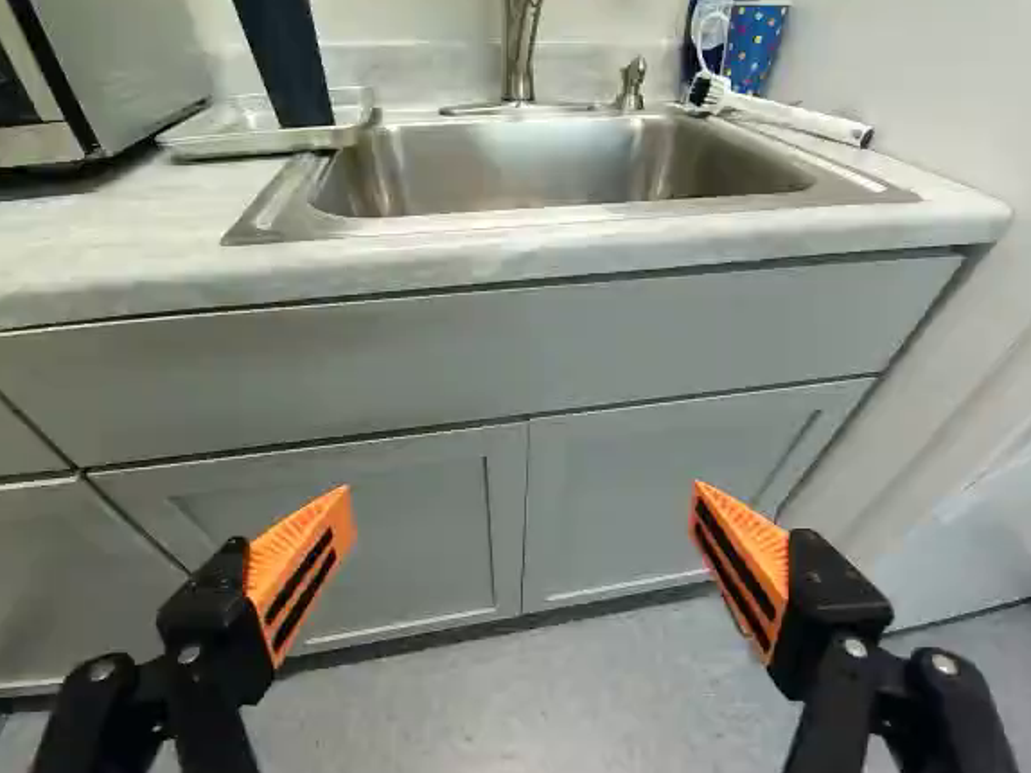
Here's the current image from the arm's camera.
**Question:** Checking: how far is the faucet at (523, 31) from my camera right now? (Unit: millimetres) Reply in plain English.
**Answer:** The camera is separated from the faucet at (523, 31) by 624 millimeters.

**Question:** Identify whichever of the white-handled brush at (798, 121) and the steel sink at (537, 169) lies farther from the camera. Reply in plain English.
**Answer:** Depth comparison of the white-handled brush at (798, 121) and the steel sink at (537, 169): the farther is the steel sink.

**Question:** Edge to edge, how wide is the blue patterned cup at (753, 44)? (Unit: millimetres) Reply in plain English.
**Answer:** The true width of the blue patterned cup at (753, 44) is 79 millimeters.

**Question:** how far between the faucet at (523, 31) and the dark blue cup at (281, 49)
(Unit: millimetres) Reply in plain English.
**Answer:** Measured point to point, the faucet at (523, 31) and the dark blue cup at (281, 49) are 336 millimeters apart.

